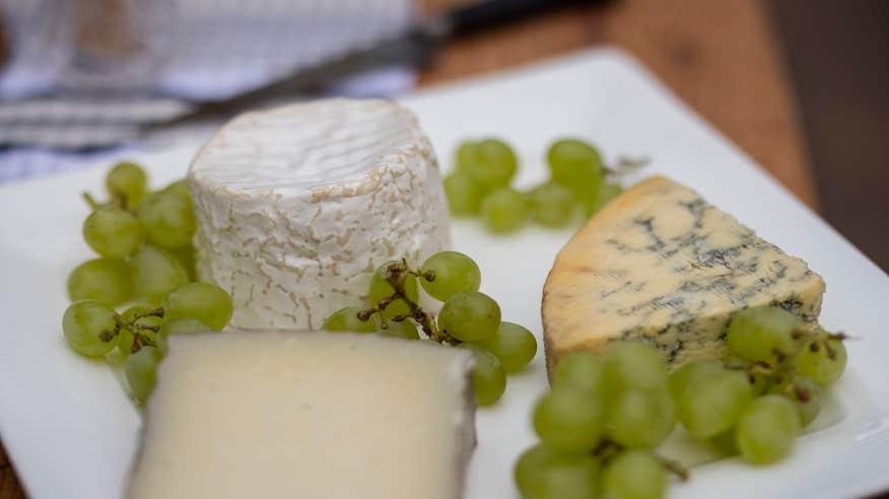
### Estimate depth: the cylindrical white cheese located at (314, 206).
I'd say 45.7 centimeters.

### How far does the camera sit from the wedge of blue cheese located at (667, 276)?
It's roughly 44.5 centimeters from the lens.

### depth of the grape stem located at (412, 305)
About 43.3 centimeters.

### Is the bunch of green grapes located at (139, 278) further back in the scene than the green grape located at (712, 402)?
yes

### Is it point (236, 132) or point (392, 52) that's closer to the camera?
That would be point (236, 132).

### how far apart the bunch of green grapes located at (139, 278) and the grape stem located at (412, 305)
roughly 10.1 centimeters

